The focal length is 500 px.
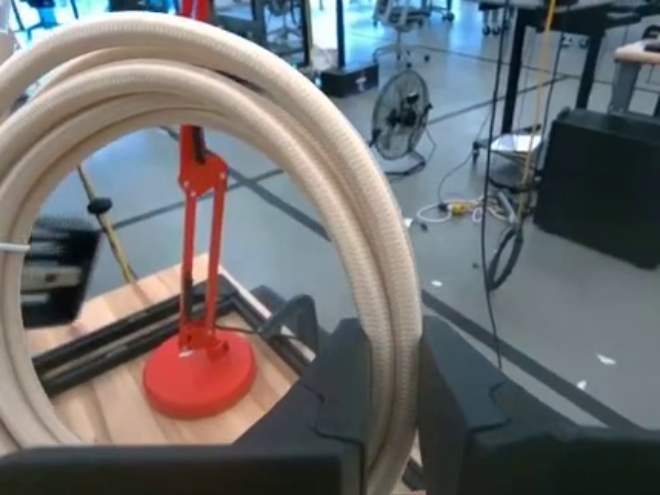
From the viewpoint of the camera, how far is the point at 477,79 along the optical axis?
15.707 feet

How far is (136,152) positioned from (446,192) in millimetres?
2231

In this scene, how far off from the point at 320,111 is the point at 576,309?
2.19 meters

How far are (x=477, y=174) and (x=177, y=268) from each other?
2.55 metres

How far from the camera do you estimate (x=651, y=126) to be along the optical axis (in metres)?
2.14

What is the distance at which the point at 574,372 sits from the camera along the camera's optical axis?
1.74 metres

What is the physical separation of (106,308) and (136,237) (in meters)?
1.95

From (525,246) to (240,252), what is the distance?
1.39 meters

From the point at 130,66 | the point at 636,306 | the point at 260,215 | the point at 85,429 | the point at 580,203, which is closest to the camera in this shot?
the point at 130,66

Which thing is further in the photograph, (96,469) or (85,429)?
(85,429)

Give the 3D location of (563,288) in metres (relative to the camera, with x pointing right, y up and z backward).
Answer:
(1.010, -0.177, -2.137)

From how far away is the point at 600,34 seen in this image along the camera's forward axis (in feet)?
8.13

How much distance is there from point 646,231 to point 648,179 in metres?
0.24

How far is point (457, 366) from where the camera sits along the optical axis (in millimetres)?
80

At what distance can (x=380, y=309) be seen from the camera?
0.10 meters

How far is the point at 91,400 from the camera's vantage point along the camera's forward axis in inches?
25.63

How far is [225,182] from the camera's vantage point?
543 millimetres

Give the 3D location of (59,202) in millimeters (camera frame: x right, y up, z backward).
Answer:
(-1636, 274, -3027)

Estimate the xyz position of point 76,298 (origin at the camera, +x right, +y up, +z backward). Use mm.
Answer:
(-135, -28, -266)

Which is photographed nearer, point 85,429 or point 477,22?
point 85,429

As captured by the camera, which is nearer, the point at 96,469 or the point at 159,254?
the point at 96,469

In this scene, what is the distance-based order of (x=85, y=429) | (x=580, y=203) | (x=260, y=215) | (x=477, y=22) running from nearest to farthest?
1. (x=85, y=429)
2. (x=580, y=203)
3. (x=260, y=215)
4. (x=477, y=22)

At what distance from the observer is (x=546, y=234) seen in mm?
2495
